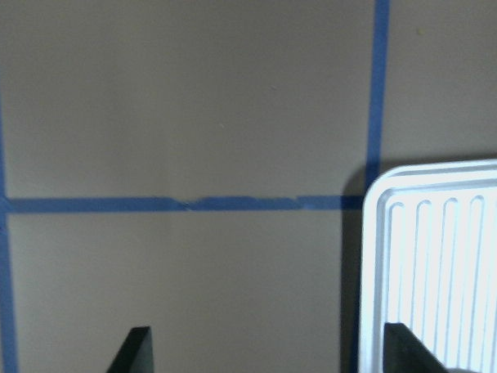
Please say whether the silvery tray near <432, 271> lies to the right of the robot's hand. Answer yes or no.
Answer:
Yes
Where along the depth axis is the silvery tray near <432, 271>, counting from the camera, in m?
Answer:
It's roughly 0.279 m from the lens.
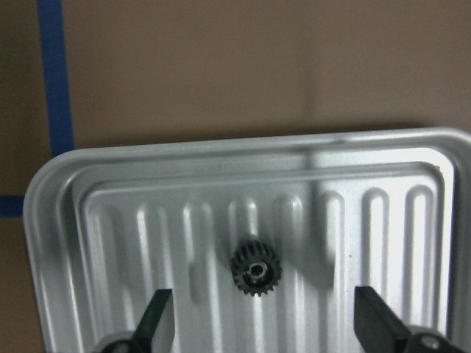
Please say whether the metal tray near <45, 220> lies to the right of the robot's hand. Answer yes or no.
Answer:
No
Where along the depth axis is the bearing gear near <255, 271>, counting from the camera, in m?
Answer:
It's roughly 0.155 m from the lens.
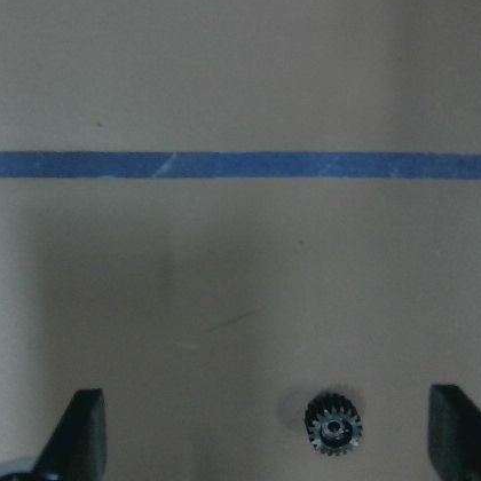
Please say whether the gear near <336, 424> lies to the right of the robot's hand. Answer yes or no.
Answer:
Yes
Where along the depth axis is the gear near <336, 424>, counting from the camera, in m?
Answer:
It's roughly 0.214 m from the lens.
